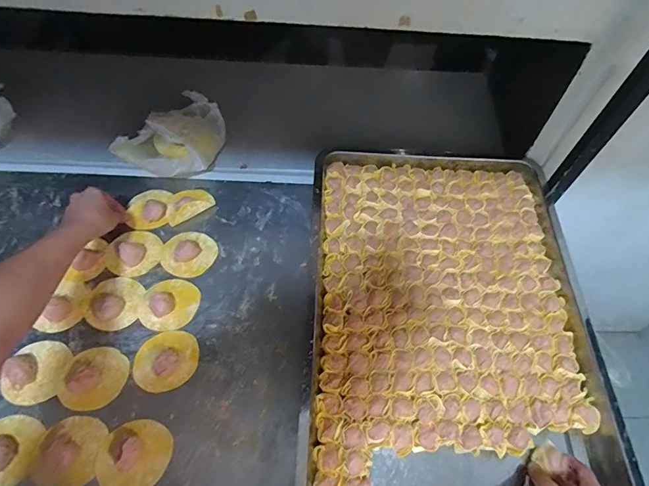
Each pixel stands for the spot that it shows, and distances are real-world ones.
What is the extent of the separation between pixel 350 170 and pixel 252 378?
36.1cm

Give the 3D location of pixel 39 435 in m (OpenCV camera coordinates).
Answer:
(-0.342, 0.233, 0.500)

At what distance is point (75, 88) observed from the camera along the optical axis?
90.3cm

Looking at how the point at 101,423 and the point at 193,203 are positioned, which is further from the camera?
the point at 193,203

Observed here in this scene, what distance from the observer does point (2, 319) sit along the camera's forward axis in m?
0.378

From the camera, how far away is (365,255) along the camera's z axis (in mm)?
591

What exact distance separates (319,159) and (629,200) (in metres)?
0.630

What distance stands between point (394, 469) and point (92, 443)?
36.2cm

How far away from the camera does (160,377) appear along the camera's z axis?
0.531 meters

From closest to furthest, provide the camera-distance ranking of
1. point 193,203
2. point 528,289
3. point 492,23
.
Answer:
point 492,23
point 528,289
point 193,203

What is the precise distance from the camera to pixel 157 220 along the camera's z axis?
658mm

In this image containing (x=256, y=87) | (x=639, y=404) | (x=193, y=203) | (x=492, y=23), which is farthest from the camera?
(x=639, y=404)

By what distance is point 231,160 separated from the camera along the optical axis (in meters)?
0.725

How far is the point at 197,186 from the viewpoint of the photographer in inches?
27.25

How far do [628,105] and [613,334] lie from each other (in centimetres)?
114.8

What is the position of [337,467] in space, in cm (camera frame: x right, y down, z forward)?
(1.6, 25.3, 44.6)

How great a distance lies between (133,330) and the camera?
1.863 feet

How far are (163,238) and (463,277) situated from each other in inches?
18.51

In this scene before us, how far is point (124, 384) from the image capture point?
531 millimetres

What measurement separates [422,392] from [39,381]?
0.487m

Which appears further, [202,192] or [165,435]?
[202,192]

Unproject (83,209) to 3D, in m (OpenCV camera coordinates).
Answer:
(-0.325, -0.045, 0.558)
